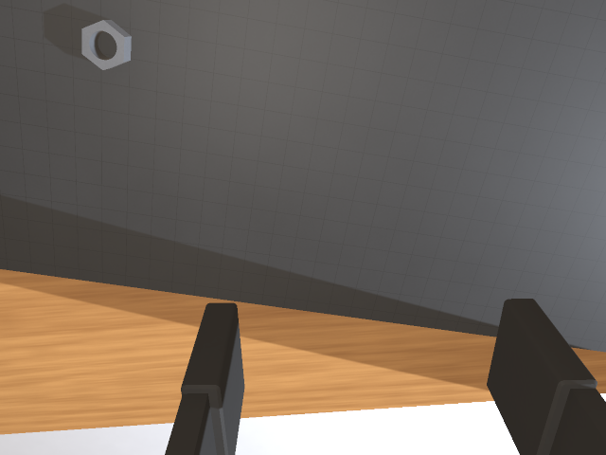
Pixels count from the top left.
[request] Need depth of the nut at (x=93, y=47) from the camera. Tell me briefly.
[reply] 18.5cm or so.
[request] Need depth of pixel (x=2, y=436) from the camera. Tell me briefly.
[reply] 134.6cm or so.
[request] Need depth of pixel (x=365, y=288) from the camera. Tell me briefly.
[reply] 23.6cm or so.
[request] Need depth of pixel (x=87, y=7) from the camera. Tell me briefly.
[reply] 18.4cm or so.
